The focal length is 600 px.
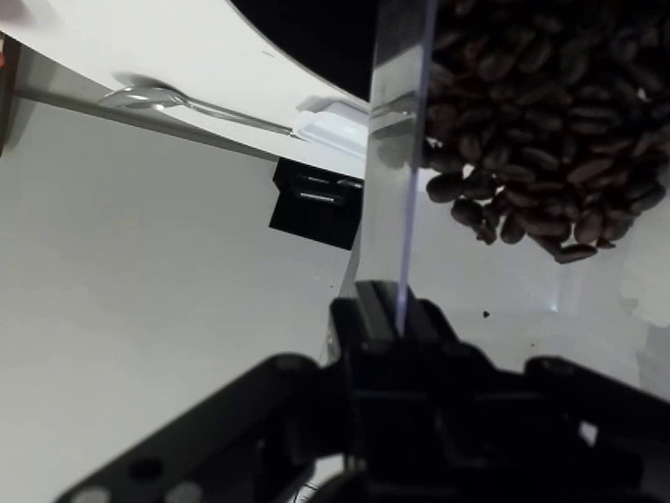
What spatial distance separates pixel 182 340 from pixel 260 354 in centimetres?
21.3

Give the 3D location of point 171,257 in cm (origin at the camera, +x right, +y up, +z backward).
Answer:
(-43.7, -1.6, -156.3)

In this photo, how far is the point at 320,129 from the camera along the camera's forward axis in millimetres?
647

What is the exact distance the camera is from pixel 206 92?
2.147 feet

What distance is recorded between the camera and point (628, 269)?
0.258 metres

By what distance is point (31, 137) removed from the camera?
1.608m

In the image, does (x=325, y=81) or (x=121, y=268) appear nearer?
(x=325, y=81)

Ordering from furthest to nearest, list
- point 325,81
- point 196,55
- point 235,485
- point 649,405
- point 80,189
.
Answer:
point 80,189 → point 196,55 → point 325,81 → point 649,405 → point 235,485

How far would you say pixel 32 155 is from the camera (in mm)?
1607

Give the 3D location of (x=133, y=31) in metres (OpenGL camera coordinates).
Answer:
(-0.188, 0.206, -0.543)

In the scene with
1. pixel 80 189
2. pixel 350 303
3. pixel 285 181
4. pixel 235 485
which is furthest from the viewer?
pixel 80 189

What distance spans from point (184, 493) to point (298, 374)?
36mm

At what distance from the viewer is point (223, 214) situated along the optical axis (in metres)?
1.561

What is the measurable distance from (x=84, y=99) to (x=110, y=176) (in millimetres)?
229

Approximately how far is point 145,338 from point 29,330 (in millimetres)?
343

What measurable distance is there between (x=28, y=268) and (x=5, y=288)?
90 millimetres

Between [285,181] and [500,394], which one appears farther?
[285,181]

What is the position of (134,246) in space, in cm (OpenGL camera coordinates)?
(-54.5, 1.5, -157.3)

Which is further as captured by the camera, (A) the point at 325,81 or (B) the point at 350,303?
(A) the point at 325,81

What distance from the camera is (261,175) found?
5.107 feet

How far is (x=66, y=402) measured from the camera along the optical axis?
5.072 feet

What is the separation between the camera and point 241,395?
0.108 meters

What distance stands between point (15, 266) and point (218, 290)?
0.595 metres
